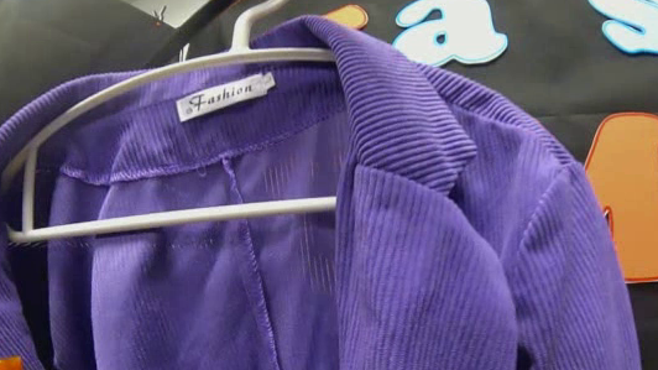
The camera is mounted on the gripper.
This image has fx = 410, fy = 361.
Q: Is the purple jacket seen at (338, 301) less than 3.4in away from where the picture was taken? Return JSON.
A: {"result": false}
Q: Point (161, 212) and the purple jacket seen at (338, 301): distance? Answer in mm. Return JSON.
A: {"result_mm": 110}
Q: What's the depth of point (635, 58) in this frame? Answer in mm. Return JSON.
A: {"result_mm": 546}
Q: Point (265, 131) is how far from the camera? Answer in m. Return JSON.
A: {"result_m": 0.216}
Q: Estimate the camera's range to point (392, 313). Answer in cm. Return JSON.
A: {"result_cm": 15.1}
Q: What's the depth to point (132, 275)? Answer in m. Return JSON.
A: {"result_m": 0.193}
